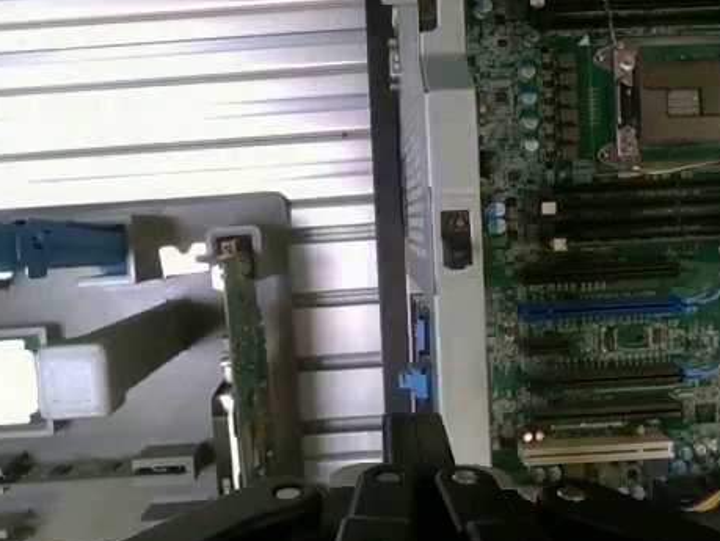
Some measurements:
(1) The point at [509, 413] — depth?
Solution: 14.3 inches.
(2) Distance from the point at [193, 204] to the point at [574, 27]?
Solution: Around 9.6 inches, point to point.
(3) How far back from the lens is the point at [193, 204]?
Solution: 14.6 inches, roughly.
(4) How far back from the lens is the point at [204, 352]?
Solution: About 14.8 inches.
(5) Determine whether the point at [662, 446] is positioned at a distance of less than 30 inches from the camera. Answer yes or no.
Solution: yes
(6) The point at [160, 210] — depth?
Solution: The camera is 14.7 inches from the point at [160, 210].
